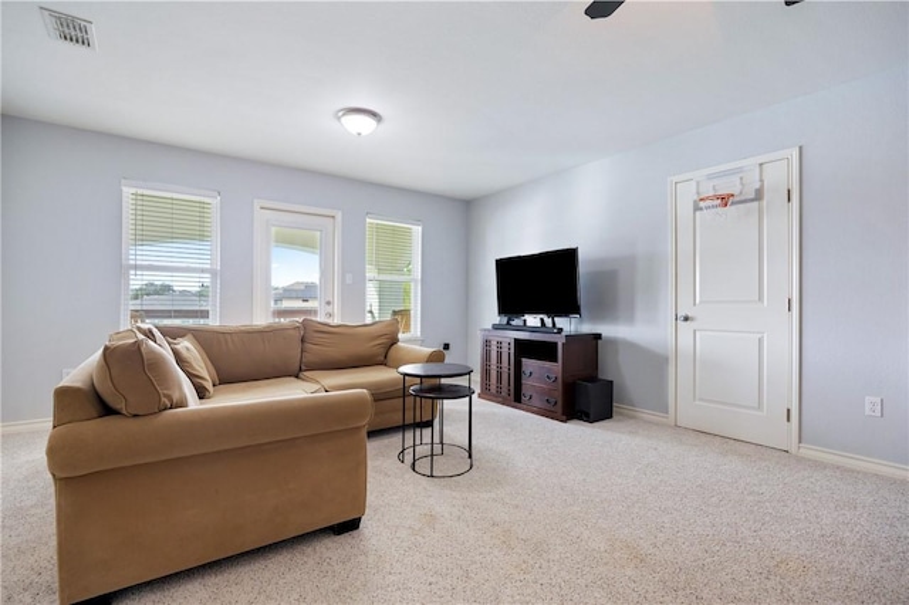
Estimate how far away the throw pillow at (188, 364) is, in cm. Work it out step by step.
Opposite edges: (178, 338), (209, 398)
Actual size ~ 41.5 cm
Size in pixels = sqrt((209 - 178)**2 + (398 - 338)**2) = 68 px
Focal length ~ 430 px
Distance from the camera = focal length * actual size / size in pixels = 430 * 41.5 / 68 = 262.4 cm
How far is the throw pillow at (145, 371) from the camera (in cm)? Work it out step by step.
Opposite edges: (92, 381), (190, 381)
Actual size ~ 33.0 cm
Size in pixels = 190 - 92 = 98 px
Distance from the camera = focal length * actual size / size in pixels = 430 * 33.0 / 98 = 144.8 cm
